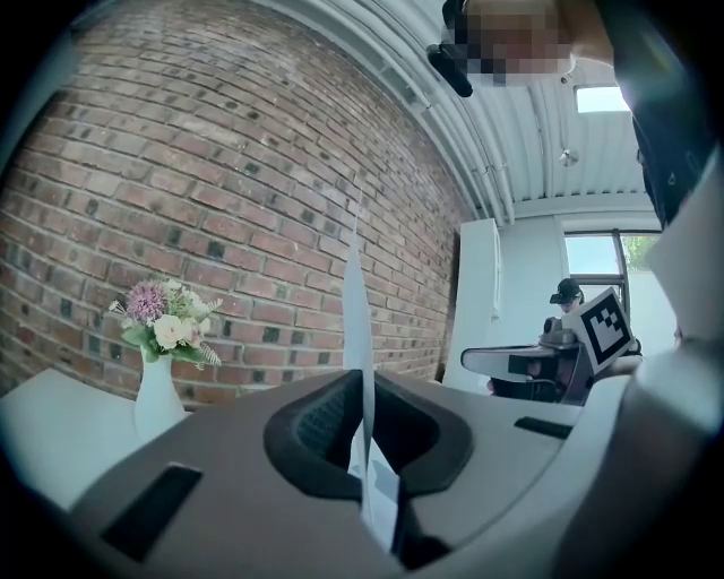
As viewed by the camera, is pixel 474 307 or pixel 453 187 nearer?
pixel 474 307

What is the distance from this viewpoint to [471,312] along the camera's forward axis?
41.97 inches

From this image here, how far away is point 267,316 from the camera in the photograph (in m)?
0.42

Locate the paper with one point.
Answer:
(358,304)

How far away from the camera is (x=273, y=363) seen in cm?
42.7

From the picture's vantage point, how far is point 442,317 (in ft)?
3.84

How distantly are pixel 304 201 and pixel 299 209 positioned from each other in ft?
0.11

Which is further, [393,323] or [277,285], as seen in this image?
[393,323]

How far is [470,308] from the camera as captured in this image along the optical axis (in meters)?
1.08

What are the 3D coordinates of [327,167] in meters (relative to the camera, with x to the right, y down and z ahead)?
(-0.118, -0.419, 0.525)

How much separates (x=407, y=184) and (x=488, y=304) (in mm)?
906

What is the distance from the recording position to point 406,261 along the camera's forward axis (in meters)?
0.84

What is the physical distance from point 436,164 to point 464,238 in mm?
637

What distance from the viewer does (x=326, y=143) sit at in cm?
51.4

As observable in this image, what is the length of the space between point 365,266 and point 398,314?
0.30 m

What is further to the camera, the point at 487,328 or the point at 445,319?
the point at 445,319

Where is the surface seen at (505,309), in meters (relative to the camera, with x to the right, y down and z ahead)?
(1.784, 0.271, 1.768)

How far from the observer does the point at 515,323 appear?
164.3 centimetres
